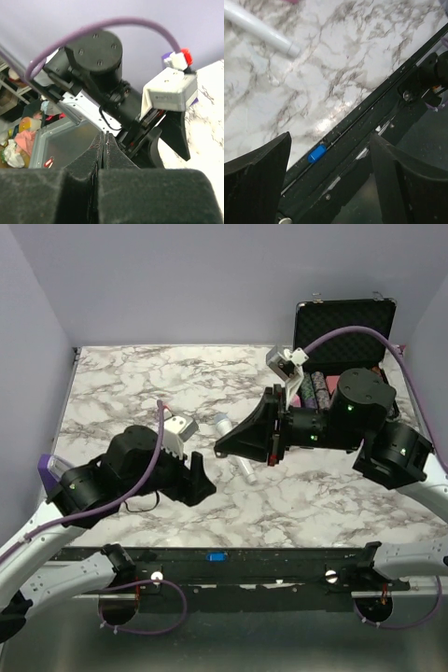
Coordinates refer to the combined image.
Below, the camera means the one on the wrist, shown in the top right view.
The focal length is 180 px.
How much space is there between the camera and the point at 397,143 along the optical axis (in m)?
0.49

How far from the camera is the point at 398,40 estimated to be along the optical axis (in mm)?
517

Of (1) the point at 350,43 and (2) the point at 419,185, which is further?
(1) the point at 350,43

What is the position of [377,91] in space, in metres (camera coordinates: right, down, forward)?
(0.109, -0.054, 0.479)

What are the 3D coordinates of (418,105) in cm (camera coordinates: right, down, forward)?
(24.0, -1.8, 52.5)

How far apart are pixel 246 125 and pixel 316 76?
180mm

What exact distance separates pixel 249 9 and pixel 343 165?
1.278 ft

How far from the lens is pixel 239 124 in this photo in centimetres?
34.8

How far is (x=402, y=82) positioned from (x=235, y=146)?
432 millimetres

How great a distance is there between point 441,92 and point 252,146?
0.53 meters

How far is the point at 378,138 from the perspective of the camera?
131 millimetres

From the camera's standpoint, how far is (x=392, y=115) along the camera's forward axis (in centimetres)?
48.8

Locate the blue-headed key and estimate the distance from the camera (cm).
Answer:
[316, 153], 40.5 cm

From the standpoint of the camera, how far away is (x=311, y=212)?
38.7 centimetres

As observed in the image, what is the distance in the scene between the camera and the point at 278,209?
0.37m

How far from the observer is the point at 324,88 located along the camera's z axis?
42.0cm

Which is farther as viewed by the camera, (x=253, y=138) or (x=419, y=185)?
(x=253, y=138)

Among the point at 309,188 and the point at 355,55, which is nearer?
the point at 309,188
